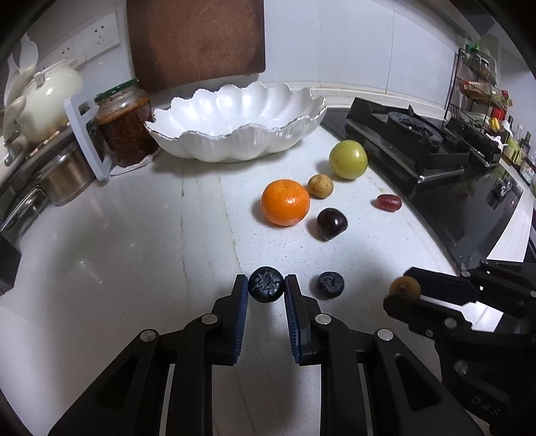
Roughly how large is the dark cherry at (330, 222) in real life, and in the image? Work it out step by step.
Actual size ≈ 2.6 cm
Edges: (322, 210), (338, 234)
Size in the image = √((338 − 322)² + (234 − 210)²) = 29 px
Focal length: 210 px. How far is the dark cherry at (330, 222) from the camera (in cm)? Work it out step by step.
Depth = focal length × actual size / size in the image = 210 × 2.6 / 29 = 18.8 cm
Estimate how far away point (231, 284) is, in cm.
16.1
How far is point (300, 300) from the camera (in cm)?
9.4
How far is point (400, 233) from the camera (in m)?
0.186
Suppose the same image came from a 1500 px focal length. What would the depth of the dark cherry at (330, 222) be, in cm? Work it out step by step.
Depth = focal length × actual size / size in the image = 1500 × 2.6 / 29 = 134.5 cm
